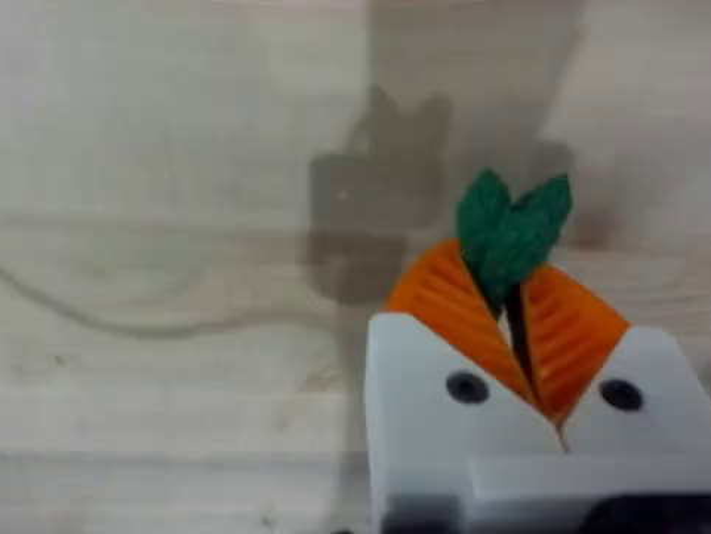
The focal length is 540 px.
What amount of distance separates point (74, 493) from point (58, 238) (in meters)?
0.143

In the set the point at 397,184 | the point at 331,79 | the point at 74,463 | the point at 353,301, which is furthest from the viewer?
the point at 74,463

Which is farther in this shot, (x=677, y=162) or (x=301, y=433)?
(x=301, y=433)

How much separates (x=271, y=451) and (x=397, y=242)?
130 mm

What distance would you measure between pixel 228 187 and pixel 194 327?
68 millimetres

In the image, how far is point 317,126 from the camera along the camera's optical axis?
0.208 metres

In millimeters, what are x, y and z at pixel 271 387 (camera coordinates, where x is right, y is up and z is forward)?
(-41, -59, 260)

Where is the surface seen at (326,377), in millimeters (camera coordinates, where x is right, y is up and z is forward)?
(-14, -54, 261)

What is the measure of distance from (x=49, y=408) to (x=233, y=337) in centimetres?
9.6

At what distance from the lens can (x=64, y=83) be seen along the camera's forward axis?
19.3cm

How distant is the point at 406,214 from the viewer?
0.747ft

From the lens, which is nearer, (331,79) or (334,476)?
(331,79)

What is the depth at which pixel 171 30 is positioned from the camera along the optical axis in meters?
0.188

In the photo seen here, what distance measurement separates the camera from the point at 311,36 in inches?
7.59

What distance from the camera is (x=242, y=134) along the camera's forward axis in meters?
0.207

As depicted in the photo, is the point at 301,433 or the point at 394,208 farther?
the point at 301,433

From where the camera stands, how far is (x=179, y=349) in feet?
0.809

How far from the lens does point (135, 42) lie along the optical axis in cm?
18.9

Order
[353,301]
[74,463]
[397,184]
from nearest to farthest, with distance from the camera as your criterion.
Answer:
[397,184] < [353,301] < [74,463]

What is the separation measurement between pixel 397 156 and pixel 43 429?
212 millimetres

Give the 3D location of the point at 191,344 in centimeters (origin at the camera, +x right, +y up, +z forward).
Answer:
(-7.5, -3.6, 24.6)

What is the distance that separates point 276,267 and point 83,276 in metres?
0.081

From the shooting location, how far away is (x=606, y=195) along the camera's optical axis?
23.3cm
